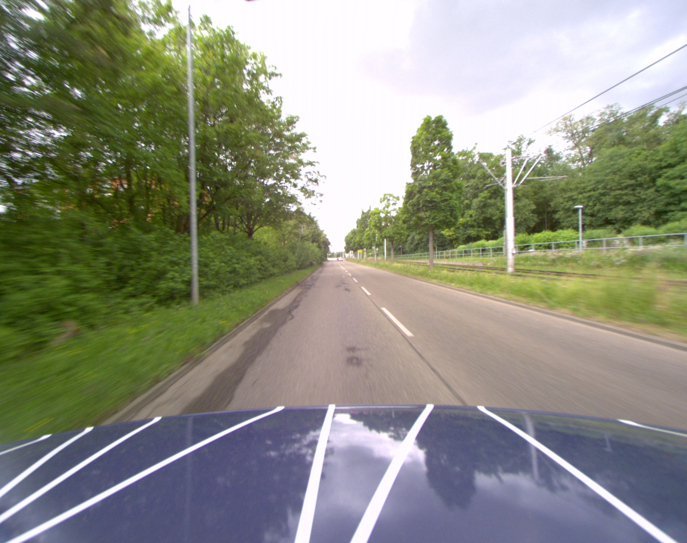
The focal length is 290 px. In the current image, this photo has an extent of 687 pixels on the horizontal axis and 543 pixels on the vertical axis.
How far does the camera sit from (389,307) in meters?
9.46

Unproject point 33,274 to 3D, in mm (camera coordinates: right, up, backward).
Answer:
(-5323, -53, -4764)

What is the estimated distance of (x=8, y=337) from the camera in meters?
3.75

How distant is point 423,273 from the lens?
18.5 metres

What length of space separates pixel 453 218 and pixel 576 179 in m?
44.4

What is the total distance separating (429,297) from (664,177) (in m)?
42.0

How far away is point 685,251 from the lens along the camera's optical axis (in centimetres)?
1465

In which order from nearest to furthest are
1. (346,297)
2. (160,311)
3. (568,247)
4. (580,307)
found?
(580,307) < (160,311) < (346,297) < (568,247)

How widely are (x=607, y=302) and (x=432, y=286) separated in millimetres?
8451

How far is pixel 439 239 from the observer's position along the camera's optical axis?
52179 mm

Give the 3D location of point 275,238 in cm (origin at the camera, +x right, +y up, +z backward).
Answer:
(-761, 365, -3171)

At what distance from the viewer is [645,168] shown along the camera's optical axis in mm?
36461

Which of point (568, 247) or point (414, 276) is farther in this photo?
point (568, 247)

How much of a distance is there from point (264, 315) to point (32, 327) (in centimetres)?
495

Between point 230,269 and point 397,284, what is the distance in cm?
938

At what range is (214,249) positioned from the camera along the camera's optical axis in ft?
32.7

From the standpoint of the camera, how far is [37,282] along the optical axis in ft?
15.7

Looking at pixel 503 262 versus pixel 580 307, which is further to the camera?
pixel 503 262

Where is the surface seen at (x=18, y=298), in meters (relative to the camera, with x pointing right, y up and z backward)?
(-5.35, -0.43, -4.57)

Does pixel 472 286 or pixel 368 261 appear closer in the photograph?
pixel 472 286

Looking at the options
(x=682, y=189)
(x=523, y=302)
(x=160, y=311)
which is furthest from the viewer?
(x=682, y=189)

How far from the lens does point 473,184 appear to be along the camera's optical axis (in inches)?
1750

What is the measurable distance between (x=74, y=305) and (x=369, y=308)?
23.6 ft
